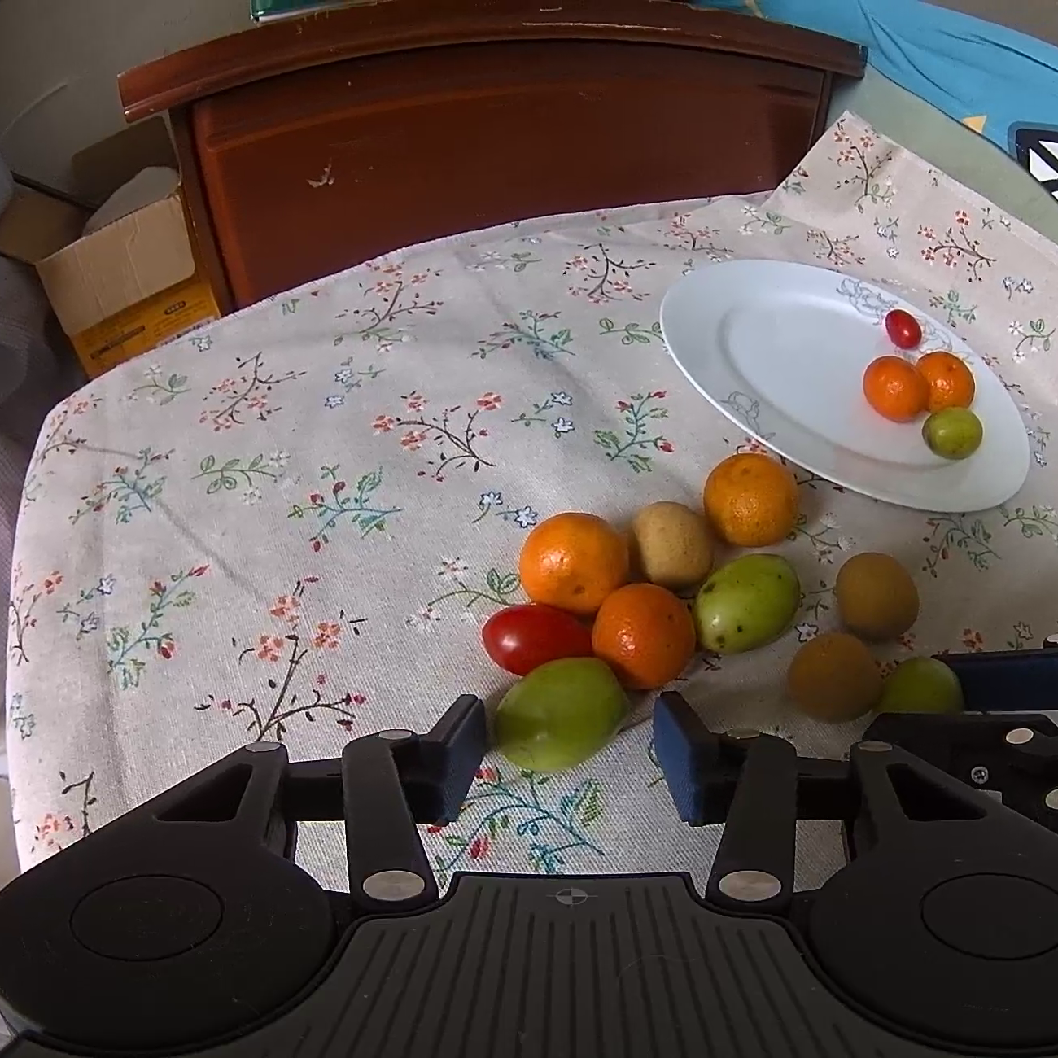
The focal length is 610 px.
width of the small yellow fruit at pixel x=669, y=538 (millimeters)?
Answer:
24 mm or so.
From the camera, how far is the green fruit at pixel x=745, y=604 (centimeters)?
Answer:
Close to 17.2 cm.
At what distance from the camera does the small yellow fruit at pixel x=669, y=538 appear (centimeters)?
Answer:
Depth: 18.7 cm.
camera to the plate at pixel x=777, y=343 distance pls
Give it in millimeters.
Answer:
It's 288 mm away.
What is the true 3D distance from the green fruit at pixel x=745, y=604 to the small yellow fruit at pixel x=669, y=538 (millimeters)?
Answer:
roughly 32 mm
